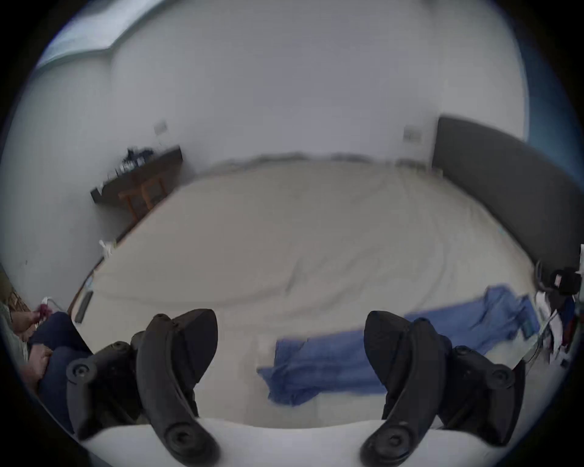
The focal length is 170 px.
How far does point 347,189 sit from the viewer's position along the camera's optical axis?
2.714 feet

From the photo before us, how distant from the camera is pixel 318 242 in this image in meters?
0.520

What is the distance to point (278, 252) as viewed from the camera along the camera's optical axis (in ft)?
1.617

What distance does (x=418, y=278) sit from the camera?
1.244ft

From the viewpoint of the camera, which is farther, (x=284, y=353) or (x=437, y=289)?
(x=437, y=289)

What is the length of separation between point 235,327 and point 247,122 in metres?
1.359

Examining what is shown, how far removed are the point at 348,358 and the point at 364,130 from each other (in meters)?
1.401

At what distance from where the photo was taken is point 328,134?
45.50 inches

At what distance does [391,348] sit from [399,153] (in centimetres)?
156.6

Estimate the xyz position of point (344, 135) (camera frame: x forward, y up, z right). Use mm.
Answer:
(1148, 757, 399)

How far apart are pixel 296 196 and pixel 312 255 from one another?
375 millimetres

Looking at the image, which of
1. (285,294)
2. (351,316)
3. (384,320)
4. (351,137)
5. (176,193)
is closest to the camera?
(384,320)

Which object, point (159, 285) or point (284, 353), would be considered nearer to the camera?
point (284, 353)

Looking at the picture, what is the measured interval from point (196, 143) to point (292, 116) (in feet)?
2.786

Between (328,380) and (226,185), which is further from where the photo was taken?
(226,185)

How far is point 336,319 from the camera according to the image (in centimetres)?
32.4

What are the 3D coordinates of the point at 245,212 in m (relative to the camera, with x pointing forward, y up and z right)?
(0.681, 0.086, -0.188)

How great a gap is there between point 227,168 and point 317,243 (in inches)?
43.37

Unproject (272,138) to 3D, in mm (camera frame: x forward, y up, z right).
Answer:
(1210, 743, -150)

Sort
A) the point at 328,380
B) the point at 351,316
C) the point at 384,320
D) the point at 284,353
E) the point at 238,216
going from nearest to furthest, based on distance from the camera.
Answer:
the point at 384,320
the point at 328,380
the point at 284,353
the point at 351,316
the point at 238,216

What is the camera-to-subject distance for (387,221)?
595mm

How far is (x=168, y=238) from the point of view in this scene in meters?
0.574

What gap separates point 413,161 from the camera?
1178mm
